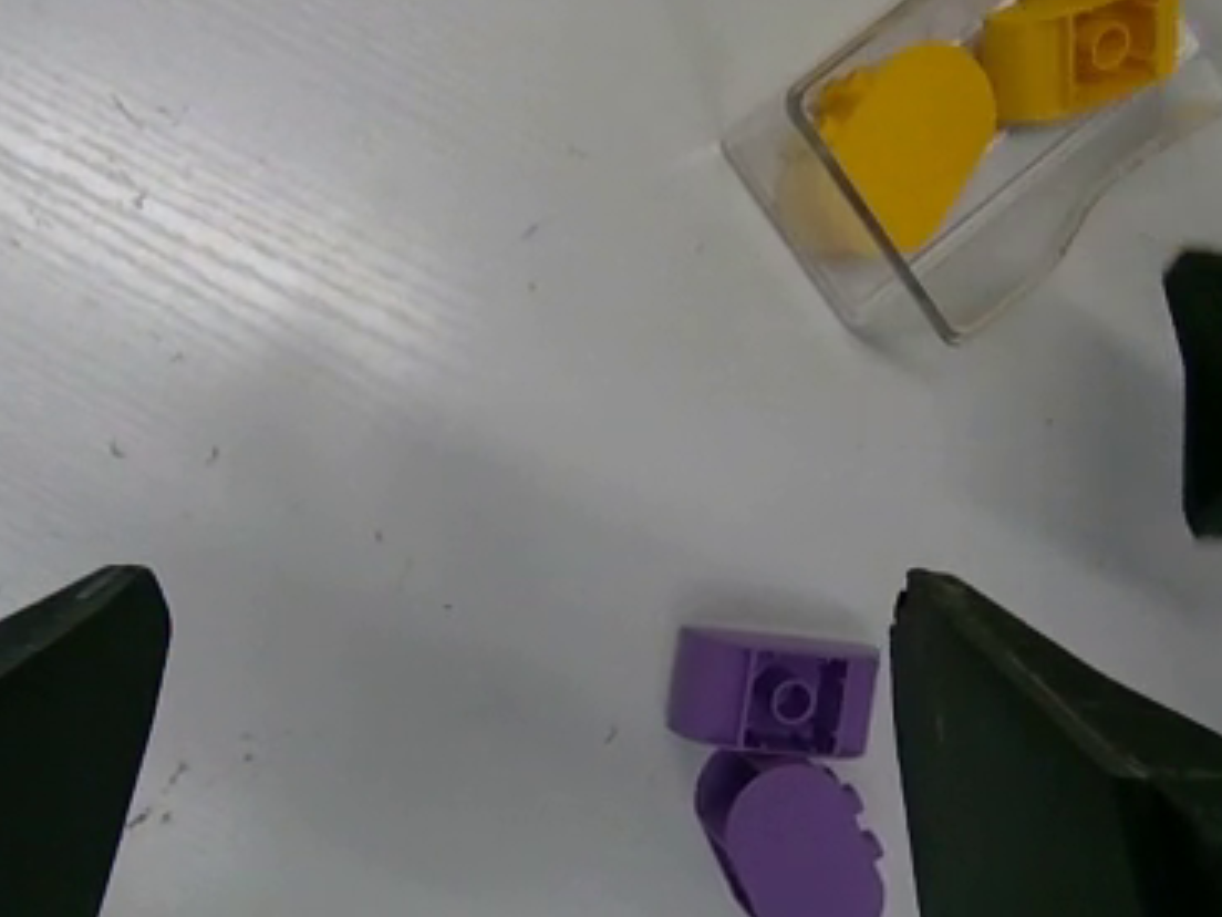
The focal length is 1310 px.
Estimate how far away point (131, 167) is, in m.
0.355
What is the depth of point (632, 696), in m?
0.394
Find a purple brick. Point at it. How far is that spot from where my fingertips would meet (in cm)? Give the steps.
Where the fingertips would meet: at (494, 603), depth ≈ 14.9 cm
Purple brick: at (752, 692), depth ≈ 38.3 cm
Forward = object depth - fingertip depth = 38.3 - 14.9 = 23.4 cm
Right of the fingertips ≈ 6.6 cm
Down from the fingertips ≈ 5.2 cm
Straight-line distance = √(forward² + right² + down²) = √(23.4² + 6.6² + 5.2²) = 24.9 cm
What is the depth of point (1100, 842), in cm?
8.2
